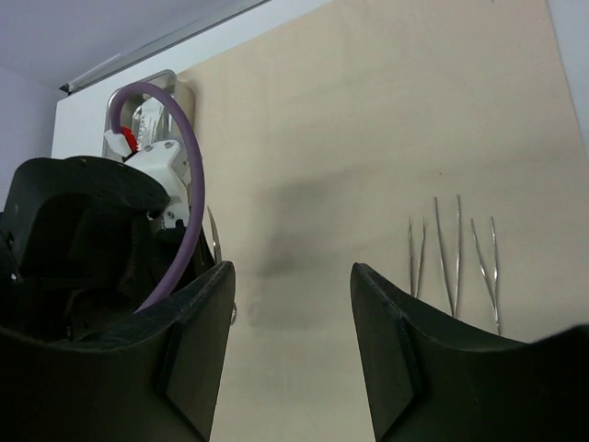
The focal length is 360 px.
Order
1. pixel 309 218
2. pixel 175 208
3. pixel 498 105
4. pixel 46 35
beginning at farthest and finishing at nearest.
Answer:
pixel 46 35, pixel 309 218, pixel 498 105, pixel 175 208

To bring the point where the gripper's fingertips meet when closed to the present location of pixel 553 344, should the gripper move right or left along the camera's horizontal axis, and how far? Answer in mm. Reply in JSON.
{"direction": "right", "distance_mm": 30}

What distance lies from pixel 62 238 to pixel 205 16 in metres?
0.543

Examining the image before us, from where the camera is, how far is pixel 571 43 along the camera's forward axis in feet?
1.031

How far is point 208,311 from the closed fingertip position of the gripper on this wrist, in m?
0.046

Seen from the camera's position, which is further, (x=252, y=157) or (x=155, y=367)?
(x=252, y=157)

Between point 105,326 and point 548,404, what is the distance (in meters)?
0.222

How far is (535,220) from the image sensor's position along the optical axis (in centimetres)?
30.6

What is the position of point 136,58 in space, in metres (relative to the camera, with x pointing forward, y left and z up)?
(0.669, 0.290, 0.300)

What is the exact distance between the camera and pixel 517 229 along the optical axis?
0.311 meters

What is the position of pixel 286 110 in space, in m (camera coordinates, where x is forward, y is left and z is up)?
(0.457, 0.007, 0.138)

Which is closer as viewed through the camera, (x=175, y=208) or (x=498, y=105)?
(x=175, y=208)

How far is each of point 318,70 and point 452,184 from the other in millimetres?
215

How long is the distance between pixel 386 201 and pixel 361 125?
92 mm

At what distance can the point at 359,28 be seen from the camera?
0.424m

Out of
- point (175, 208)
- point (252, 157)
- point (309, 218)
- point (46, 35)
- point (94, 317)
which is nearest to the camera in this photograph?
point (94, 317)

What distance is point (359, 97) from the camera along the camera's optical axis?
0.409 m

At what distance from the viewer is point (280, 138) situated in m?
0.454

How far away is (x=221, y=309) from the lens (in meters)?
0.128

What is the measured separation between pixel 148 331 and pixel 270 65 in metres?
0.466

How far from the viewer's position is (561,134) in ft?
1.006

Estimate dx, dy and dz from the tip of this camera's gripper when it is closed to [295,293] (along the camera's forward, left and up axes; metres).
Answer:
(0.257, -0.007, -0.063)

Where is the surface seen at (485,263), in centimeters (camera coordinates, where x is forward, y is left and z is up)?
(31.9, -17.1, -3.9)

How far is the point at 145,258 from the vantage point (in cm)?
21.6

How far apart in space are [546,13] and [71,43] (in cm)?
73.0

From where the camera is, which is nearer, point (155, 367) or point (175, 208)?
point (155, 367)

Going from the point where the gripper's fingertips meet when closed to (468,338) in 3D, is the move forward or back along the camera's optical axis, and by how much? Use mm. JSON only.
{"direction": "back", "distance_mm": 80}
